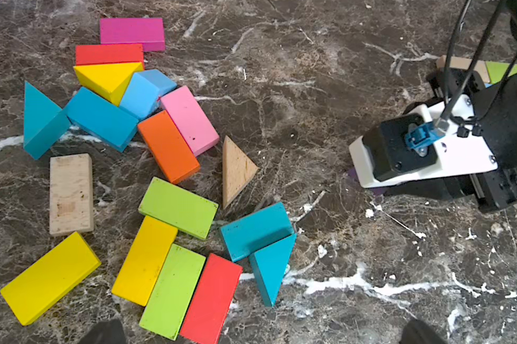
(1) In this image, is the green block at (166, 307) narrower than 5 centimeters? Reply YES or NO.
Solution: YES
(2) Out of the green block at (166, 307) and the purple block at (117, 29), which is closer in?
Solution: green block
